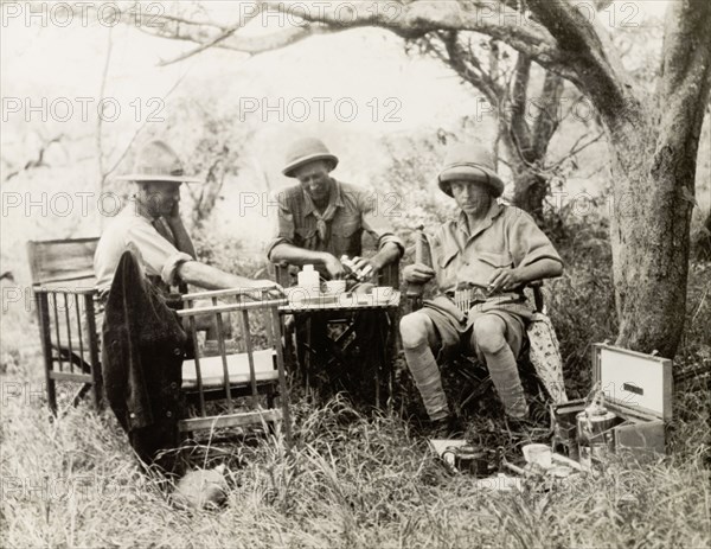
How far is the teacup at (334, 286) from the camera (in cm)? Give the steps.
Edge pixels: (324, 286), (346, 286)
Actual size ≈ 13.7 cm
Size in pixels = 346 − 324 = 22 px
Focal length ≈ 830 px
Depth = focal length × actual size ÷ size in pixels = 830 × 13.7 ÷ 22 = 516.9 cm
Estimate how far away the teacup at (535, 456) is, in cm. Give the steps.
Edge pixels: (523, 456), (552, 456)
Actual size ≈ 15.4 cm
Size in pixels = 552 − 523 = 29 px
Depth = focal length × actual size ÷ size in pixels = 830 × 15.4 ÷ 29 = 440.8 cm
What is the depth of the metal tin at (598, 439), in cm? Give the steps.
Edge pixels: (595, 405), (595, 465)
Actual size ≈ 30.4 cm
Size in pixels = 465 − 405 = 60 px
Depth = focal length × actual size ÷ size in pixels = 830 × 30.4 ÷ 60 = 420.5 cm
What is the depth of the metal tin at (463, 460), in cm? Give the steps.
Edge pixels: (442, 455), (489, 469)
Actual size ≈ 26.2 cm
Size in pixels = √((489 − 442)² + (469 − 455)²) = 49 px
Depth = focal length × actual size ÷ size in pixels = 830 × 26.2 ÷ 49 = 443.8 cm
